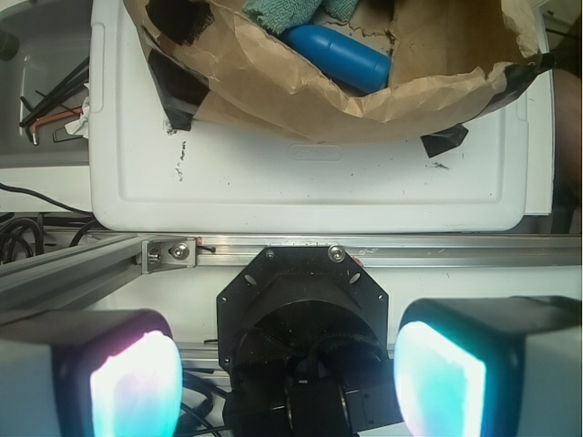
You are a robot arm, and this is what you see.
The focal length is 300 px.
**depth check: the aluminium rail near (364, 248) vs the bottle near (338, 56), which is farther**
aluminium rail

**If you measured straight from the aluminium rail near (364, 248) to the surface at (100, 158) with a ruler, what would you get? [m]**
0.276

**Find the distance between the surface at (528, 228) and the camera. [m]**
0.296

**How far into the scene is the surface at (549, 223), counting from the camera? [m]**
0.295

